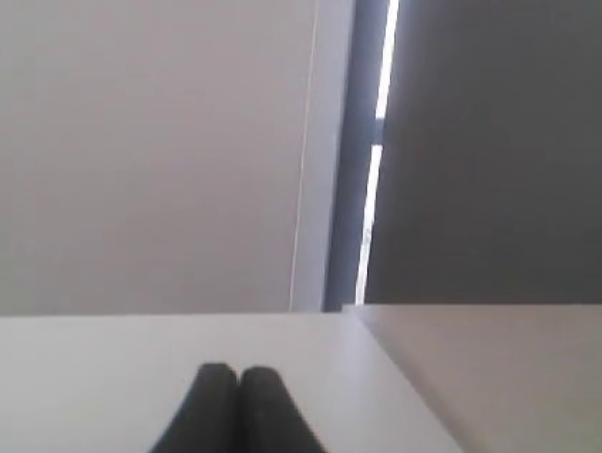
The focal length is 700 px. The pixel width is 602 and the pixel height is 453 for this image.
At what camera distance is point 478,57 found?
0.907m

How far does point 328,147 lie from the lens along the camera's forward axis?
94.6 cm

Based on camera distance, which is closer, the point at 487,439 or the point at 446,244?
the point at 487,439

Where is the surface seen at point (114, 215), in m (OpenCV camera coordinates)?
(-0.248, -0.014, 0.915)

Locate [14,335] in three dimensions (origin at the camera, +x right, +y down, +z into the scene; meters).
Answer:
(-0.289, 0.110, 0.690)

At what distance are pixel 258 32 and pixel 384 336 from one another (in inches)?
16.32

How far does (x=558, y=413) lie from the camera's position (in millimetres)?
625

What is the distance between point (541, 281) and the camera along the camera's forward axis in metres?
1.003

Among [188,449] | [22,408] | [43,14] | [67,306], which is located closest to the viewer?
[188,449]

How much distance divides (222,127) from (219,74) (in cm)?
6.8

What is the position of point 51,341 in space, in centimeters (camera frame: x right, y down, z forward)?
(-24.7, 11.4, 68.1)

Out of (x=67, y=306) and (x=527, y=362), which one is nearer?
(x=527, y=362)

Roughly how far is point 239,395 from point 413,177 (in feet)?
2.850

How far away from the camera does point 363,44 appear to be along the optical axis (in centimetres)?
90.3

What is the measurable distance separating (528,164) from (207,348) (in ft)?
1.688

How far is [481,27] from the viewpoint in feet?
2.942

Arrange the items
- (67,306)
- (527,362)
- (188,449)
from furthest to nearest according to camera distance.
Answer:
(67,306)
(527,362)
(188,449)

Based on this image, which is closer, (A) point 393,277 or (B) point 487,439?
(B) point 487,439

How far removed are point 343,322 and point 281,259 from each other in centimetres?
22.5

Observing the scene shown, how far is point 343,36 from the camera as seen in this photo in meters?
0.909

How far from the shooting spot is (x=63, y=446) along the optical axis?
1.696 feet

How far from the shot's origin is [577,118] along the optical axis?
94.5 cm

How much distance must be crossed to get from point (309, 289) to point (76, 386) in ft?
1.486
